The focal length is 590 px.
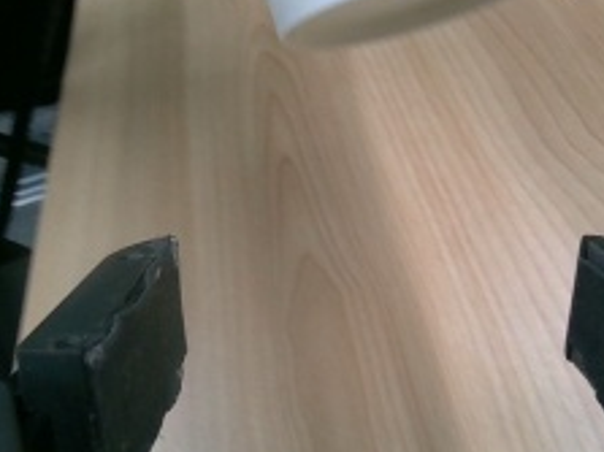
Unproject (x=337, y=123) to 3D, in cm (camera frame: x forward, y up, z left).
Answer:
(28.1, 4.9, -1.7)

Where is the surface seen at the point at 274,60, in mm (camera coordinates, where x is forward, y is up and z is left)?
(325, 90, 14)

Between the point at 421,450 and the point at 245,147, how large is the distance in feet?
0.543

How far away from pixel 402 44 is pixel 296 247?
13.2 centimetres

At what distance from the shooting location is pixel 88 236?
27.7 cm

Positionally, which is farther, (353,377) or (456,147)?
(456,147)

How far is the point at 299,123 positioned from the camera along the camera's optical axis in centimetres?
28.8

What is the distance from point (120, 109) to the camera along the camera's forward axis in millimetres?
333

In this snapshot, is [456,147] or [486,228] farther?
[456,147]

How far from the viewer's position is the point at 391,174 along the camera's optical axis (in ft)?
0.827

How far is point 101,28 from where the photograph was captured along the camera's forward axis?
0.396 metres

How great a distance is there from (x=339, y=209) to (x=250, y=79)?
0.363 ft

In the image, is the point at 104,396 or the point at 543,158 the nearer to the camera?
the point at 104,396

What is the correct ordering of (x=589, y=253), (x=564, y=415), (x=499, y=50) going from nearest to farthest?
1. (x=589, y=253)
2. (x=564, y=415)
3. (x=499, y=50)

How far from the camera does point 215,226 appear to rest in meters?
0.261

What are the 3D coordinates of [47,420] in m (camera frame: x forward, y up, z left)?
(0.068, -0.022, 0.029)

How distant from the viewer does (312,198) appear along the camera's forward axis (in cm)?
25.5

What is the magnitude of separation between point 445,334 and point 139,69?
0.248 m

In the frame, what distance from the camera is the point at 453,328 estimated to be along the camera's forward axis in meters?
0.201

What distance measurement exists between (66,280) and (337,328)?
0.128m

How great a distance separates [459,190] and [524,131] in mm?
42

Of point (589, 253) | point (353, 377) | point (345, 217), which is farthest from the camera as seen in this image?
point (345, 217)

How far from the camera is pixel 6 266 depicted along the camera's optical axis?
12.50 inches
